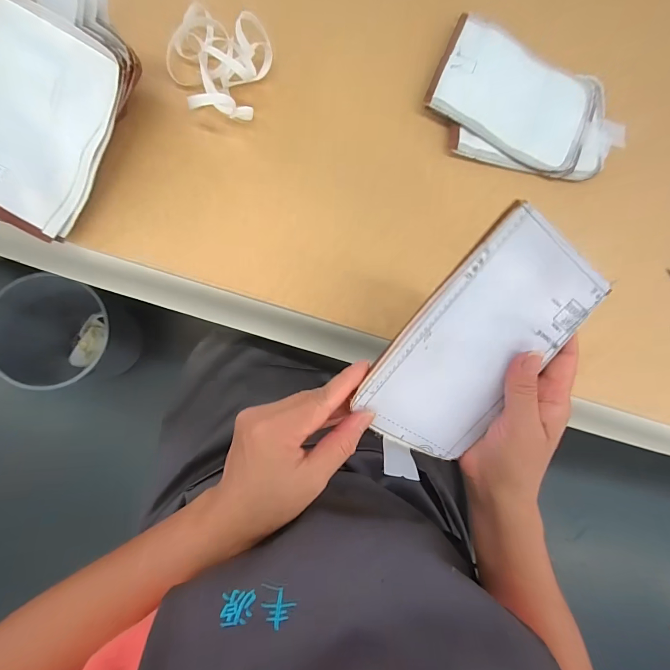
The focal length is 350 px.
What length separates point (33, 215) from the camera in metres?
0.304

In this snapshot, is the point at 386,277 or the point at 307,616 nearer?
the point at 307,616

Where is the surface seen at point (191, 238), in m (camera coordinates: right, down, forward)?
(-0.149, -0.099, 0.362)

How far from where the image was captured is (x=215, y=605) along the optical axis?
180mm

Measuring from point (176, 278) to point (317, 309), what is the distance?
0.477 feet

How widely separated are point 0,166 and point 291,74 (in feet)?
0.945

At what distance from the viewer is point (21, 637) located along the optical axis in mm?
214

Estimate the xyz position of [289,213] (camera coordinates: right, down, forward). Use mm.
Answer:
(-48, -127, 372)

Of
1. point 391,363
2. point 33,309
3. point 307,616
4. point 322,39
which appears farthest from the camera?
point 33,309

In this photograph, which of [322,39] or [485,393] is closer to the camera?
[485,393]

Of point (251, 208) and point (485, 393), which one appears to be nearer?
point (485, 393)

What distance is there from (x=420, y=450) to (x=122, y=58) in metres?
0.427

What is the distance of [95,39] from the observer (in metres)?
0.312

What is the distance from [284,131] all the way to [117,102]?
0.156 metres

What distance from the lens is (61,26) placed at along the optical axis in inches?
11.96

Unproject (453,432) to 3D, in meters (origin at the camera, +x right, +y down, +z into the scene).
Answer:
(0.098, 0.081, 0.290)

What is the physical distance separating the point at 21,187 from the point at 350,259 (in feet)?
0.975

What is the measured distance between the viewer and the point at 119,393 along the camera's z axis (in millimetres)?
1039

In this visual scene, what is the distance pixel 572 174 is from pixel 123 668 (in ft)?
1.850

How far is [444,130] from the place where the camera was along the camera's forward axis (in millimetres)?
400

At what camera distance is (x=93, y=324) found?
3.232 feet

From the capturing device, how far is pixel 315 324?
1.158 ft

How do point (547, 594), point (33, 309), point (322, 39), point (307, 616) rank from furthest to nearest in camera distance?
point (33, 309) > point (322, 39) > point (547, 594) > point (307, 616)
